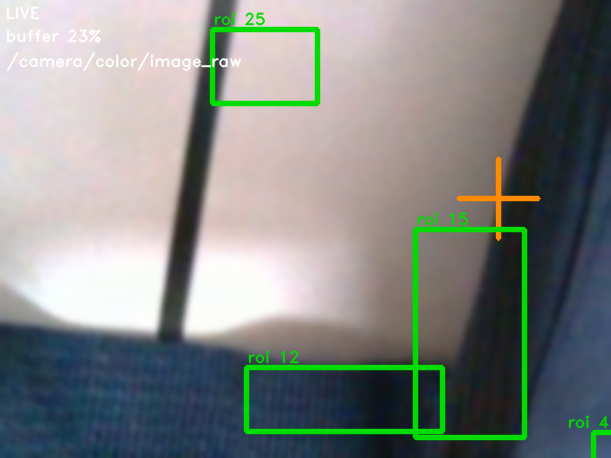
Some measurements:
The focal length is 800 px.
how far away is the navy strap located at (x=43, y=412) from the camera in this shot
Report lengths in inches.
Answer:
5.0
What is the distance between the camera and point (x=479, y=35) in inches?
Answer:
5.1
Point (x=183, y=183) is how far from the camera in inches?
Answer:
4.9
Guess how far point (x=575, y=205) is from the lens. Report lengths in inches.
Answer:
3.5
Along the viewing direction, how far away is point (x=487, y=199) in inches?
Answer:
5.3
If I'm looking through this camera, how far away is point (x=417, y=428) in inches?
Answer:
5.4
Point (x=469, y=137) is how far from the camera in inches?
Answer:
5.2
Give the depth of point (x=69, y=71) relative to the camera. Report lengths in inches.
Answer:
4.7
